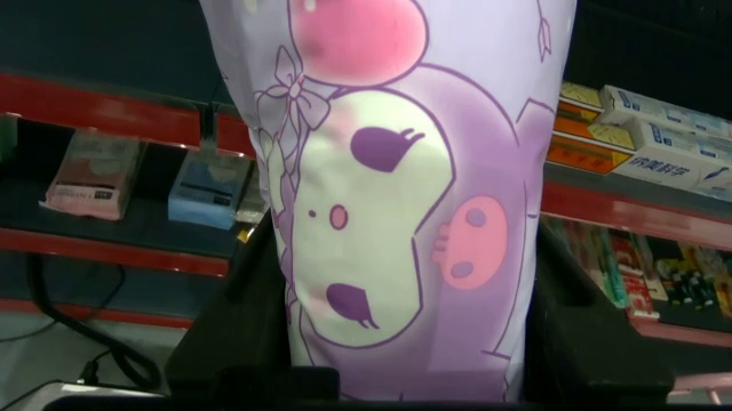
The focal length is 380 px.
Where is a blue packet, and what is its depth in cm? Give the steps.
Position in the image: (206, 186)
Opposite edges: (175, 181), (240, 196)
Apparent span = sqrt((240 - 175)^2 + (196 - 181)^2) = 67 px
Real span: about 12.0 cm
Distance from the camera = focal length * real span / apparent span = 380 * 12.0 / 67 = 68.1 cm
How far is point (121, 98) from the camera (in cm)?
32.5
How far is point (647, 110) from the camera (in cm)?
39.5
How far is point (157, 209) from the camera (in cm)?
70.4
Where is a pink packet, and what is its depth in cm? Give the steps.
Position in the image: (94, 171)
Opposite edges: (61, 164), (130, 185)
Apparent span = sqrt((130 - 61)^2 + (185 - 164)^2) = 72 px
Real span: about 12.6 cm
Distance from the camera = focal length * real span / apparent span = 380 * 12.6 / 72 = 66.5 cm
